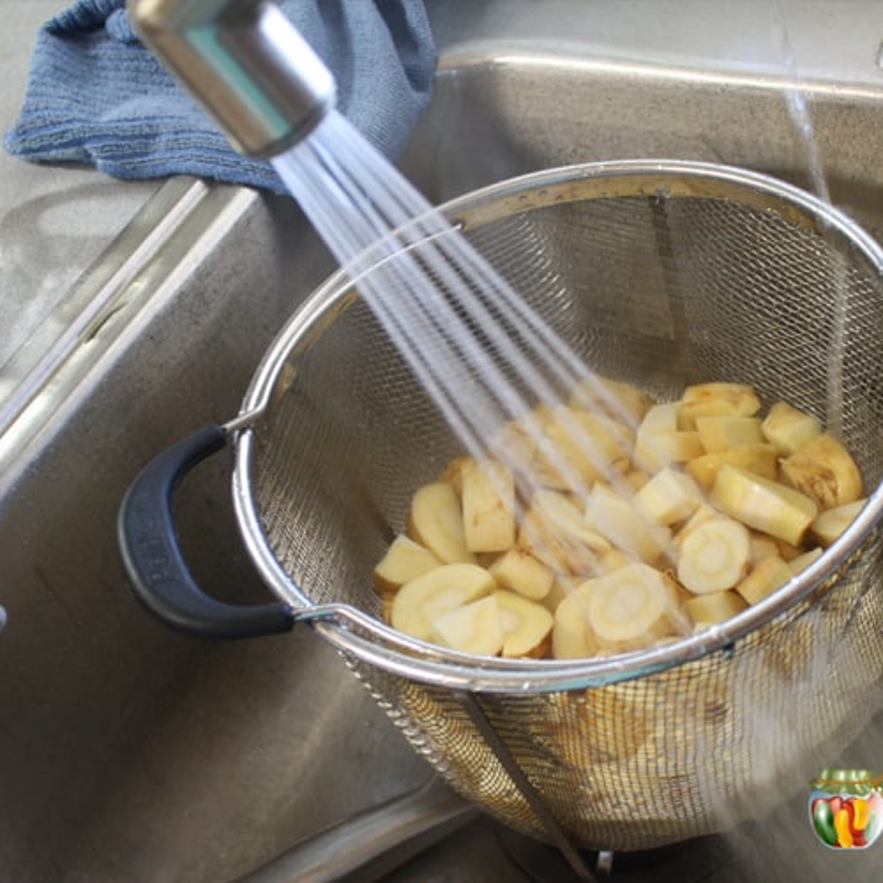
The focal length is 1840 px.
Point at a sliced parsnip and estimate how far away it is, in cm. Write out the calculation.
Location: (437, 597)
Edge pixels: (391, 622), (488, 571)
Size in pixels = sqrt((488 - 391)**2 + (622 - 571)**2) = 110 px
Real size ~ 4.0 cm
Distance = focal length * real size / size in pixels = 1840 * 4.0 / 110 = 66.9 cm
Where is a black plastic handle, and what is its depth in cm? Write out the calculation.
Location: (166, 555)
Edge pixels: (147, 465), (218, 638)
Size in pixels = sqrt((218 - 147)**2 + (638 - 465)**2) = 187 px
Real size ~ 5.8 cm
Distance = focal length * real size / size in pixels = 1840 * 5.8 / 187 = 57.1 cm
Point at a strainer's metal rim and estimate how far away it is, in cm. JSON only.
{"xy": [599, 668], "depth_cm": 53.8}
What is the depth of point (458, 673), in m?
0.549
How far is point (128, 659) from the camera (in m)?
0.703
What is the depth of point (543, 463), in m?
0.705
